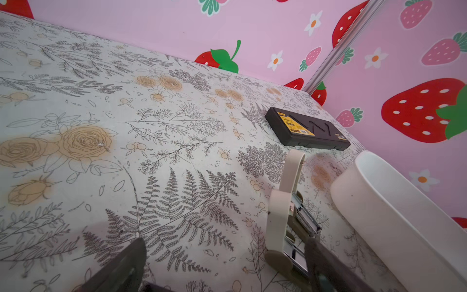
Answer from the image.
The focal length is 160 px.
How far does the raised lid at <293, 171> sit from the gripper fingertips?
(A) 8 cm
(B) 12 cm
B
